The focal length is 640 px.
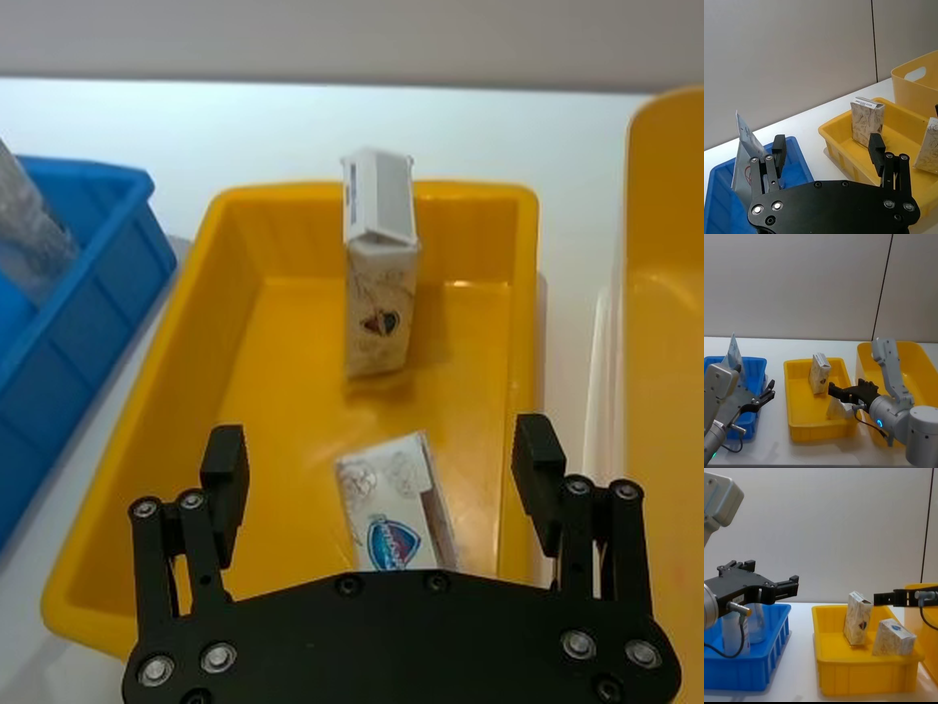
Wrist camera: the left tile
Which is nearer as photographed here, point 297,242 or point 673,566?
point 673,566

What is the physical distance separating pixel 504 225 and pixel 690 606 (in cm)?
20.3

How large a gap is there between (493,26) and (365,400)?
30.1 cm

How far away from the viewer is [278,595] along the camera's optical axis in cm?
12.2

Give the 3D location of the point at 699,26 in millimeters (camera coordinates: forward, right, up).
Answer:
(421, 236, 221)

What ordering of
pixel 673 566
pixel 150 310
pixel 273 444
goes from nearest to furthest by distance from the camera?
pixel 673 566
pixel 273 444
pixel 150 310

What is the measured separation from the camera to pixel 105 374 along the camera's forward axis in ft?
1.288

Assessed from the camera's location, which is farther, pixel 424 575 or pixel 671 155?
pixel 671 155

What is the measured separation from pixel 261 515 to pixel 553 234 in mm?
250

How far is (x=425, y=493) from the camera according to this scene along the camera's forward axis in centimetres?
20.6

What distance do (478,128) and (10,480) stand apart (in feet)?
1.273

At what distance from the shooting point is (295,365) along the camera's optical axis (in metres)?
0.371

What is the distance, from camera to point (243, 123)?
517 millimetres

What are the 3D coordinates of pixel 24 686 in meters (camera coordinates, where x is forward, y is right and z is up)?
(0.301, -0.155, -0.159)

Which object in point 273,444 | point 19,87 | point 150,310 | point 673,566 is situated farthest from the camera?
point 19,87

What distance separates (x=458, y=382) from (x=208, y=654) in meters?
0.257

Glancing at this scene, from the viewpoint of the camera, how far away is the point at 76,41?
0.559 meters

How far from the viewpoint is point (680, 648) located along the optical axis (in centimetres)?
26.9

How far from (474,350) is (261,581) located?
0.168m

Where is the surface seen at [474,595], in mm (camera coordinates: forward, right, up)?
(118, 23, -45)

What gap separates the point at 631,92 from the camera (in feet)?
1.548

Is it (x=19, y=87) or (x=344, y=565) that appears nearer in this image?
(x=344, y=565)

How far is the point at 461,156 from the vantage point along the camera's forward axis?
45.8 centimetres
